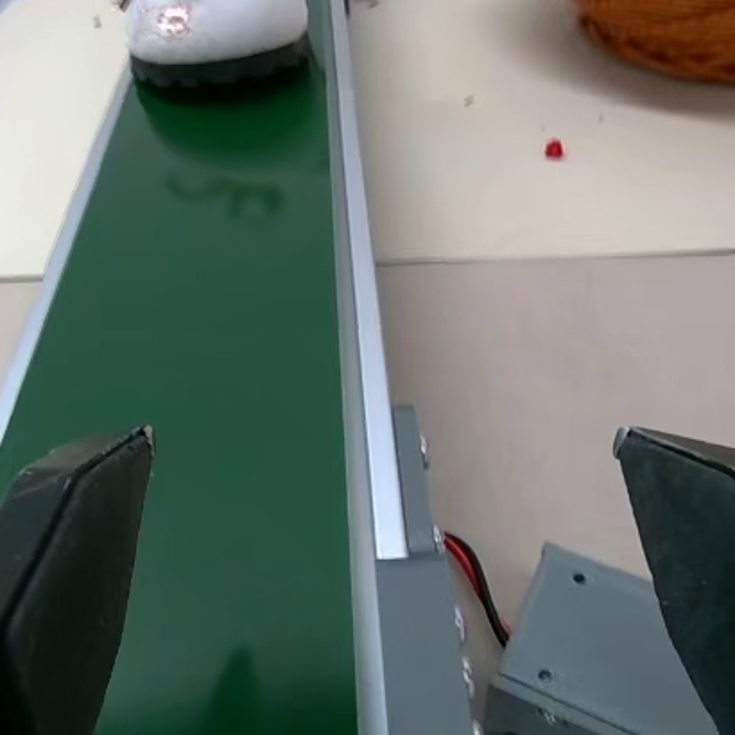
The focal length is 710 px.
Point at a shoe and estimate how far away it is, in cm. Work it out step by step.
Pixel: (192, 34)
Edge pixels: (128, 35), (303, 35)
Apparent span = 303 − 128 = 175 px
Actual span ≈ 7.1 cm
Depth = focal length × actual span / apparent span = 710 × 7.1 / 175 = 28.8 cm
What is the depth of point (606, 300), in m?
0.26
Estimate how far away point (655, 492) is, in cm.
9.2
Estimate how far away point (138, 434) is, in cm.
10.2
